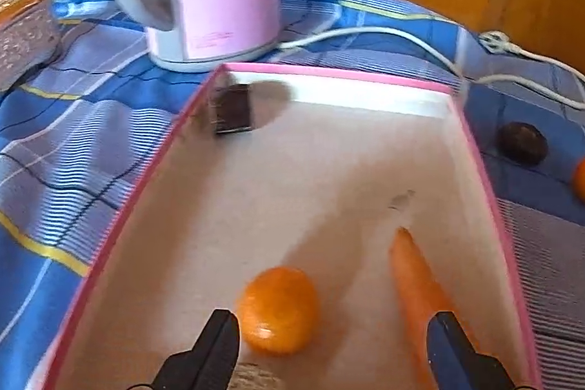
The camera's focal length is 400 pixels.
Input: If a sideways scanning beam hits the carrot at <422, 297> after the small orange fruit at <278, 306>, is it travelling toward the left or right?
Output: right
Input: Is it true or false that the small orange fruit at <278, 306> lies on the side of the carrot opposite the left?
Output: false
